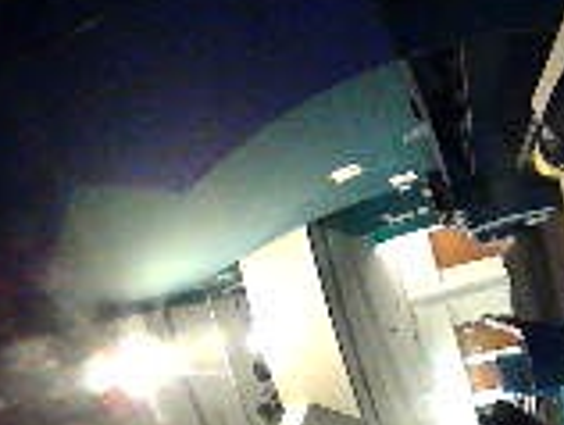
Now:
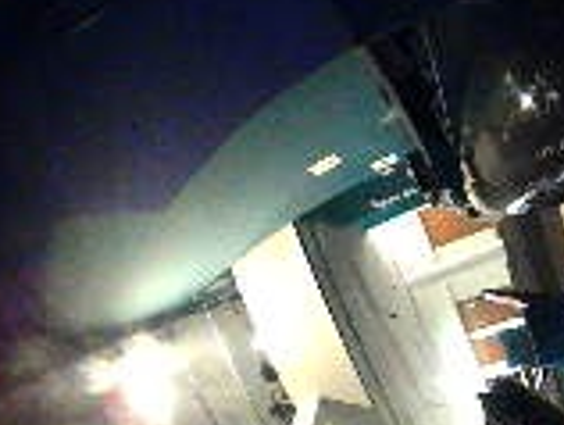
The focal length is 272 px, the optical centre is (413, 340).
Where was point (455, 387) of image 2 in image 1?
[446, 410]
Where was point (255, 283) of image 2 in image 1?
[260, 282]
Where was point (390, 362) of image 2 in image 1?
[385, 377]
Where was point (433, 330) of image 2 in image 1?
[431, 350]
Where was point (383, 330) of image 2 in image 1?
[382, 344]
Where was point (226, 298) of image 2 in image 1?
[230, 291]
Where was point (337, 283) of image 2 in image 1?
[342, 293]
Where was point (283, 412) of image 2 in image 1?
[271, 413]
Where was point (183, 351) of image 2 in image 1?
[181, 339]
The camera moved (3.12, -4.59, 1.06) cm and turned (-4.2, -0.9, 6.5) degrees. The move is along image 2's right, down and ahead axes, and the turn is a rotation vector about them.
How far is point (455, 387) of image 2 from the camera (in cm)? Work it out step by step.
In image 1: (446, 410)
Lens distortion: small
Corrected for the turn = (446, 410) rotated by (4.2, 0.9, -6.5) degrees = (456, 385)
Parallax in y = 385 - 387 = -2 px, too small to triangulate
Estimated depth ~ 593.4 cm
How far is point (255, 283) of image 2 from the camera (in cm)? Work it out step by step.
In image 1: (260, 282)
Lens distortion: too large to triangulate
Estimated depth ~ 364.1 cm
